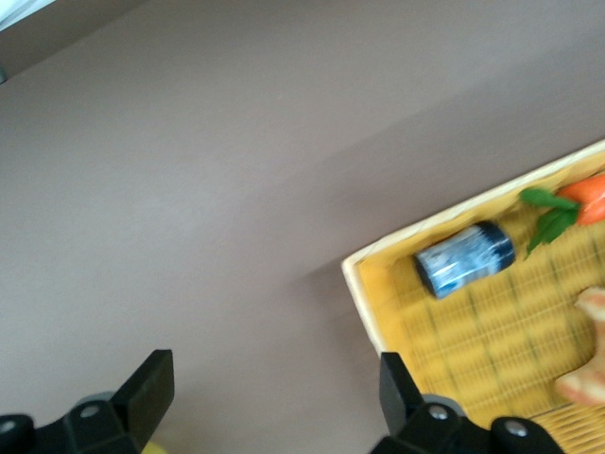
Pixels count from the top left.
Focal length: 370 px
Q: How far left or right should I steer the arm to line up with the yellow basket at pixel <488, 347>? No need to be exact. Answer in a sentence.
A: The left/right gap between the gripper fingers and the yellow basket at pixel <488, 347> measures 0.20 m to the right.
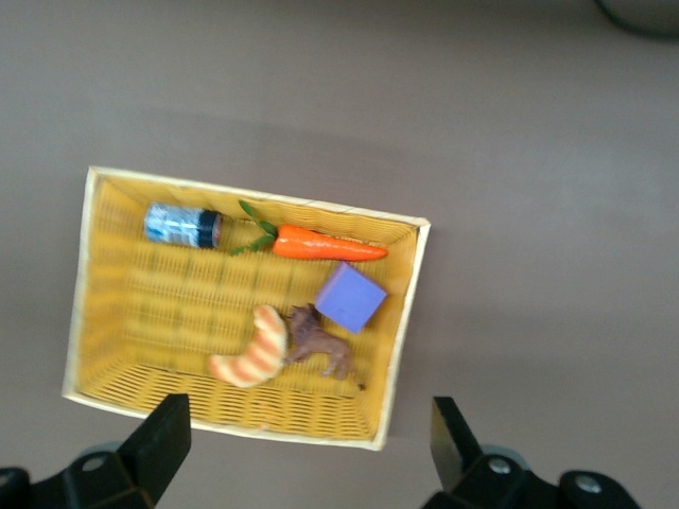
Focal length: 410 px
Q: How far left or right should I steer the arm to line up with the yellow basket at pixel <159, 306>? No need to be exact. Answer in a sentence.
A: The left/right gap between the gripper fingers and the yellow basket at pixel <159, 306> measures 0.23 m to the left.
